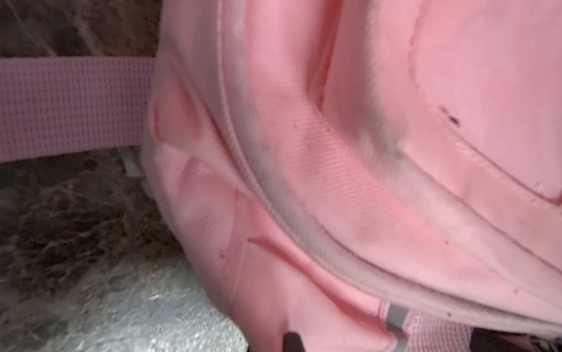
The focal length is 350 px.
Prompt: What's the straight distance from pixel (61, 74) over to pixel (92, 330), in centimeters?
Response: 7.3 centimeters

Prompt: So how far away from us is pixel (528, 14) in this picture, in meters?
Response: 0.086 meters

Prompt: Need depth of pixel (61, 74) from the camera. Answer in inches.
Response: 3.8 inches

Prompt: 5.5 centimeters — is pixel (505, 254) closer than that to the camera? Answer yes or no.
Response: no

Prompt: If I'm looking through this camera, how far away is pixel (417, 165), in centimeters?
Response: 7.4 centimeters

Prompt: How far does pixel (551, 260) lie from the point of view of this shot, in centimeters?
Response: 10.4 centimeters

